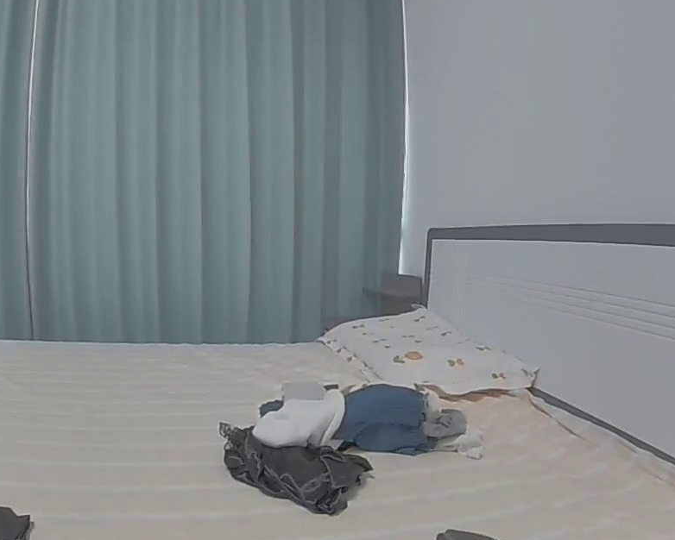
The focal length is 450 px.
Point (250, 252) is more remote from the camera than point (558, 452) by 111.3 cm.
Point (250, 252) and point (548, 264) sit about 121.7 cm from each other.
Between point (403, 71) and point (572, 498), the one that comes first in depth is point (572, 498).
Seen from the camera, point (323, 447) lies at a depth of 68.7 cm.
Between point (104, 50) and point (548, 264), the more distant from the lens is point (104, 50).
